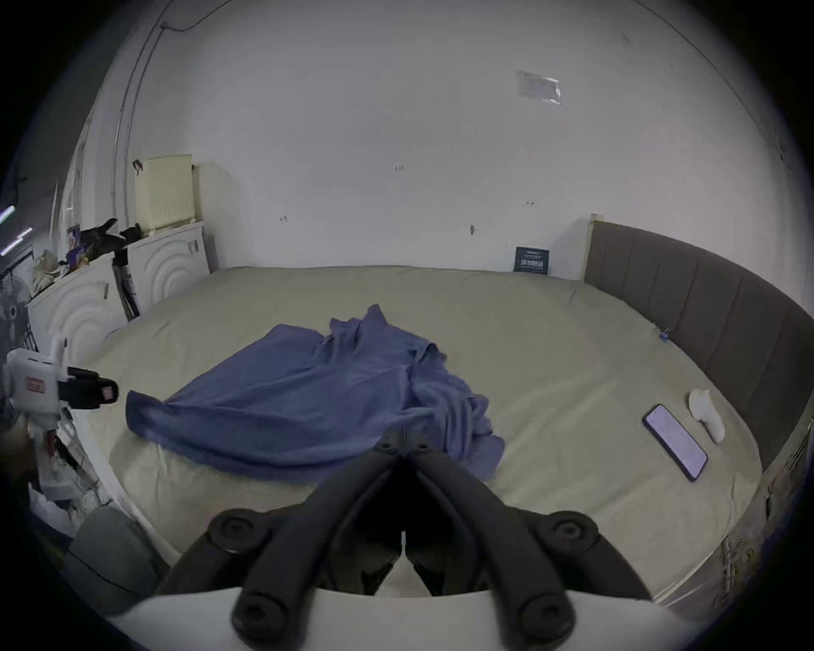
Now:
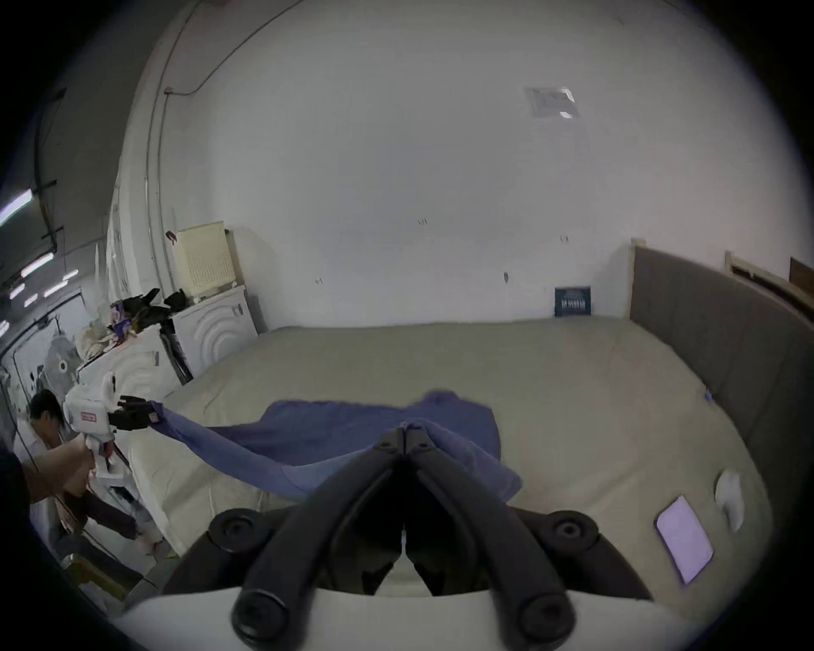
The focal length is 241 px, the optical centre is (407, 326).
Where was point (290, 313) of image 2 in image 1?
[247, 252]
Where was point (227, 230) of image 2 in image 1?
[193, 166]
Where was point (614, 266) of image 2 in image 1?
[573, 236]
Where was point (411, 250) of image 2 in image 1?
[384, 194]
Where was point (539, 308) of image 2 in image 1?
[500, 263]
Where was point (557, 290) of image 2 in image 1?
[518, 249]
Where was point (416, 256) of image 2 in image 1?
[387, 200]
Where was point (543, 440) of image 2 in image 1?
[521, 347]
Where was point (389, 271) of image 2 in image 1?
[358, 213]
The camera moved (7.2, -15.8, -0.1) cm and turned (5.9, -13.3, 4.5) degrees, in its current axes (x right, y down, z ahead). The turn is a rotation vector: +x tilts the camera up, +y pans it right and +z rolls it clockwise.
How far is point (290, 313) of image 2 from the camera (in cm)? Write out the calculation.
Same point in image 1: (247, 252)
Lens distortion: too large to triangulate
Depth ≈ 149.0 cm
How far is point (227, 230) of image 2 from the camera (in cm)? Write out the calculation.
Same point in image 1: (193, 166)
Lens distortion: too large to triangulate
Depth ≈ 139.1 cm
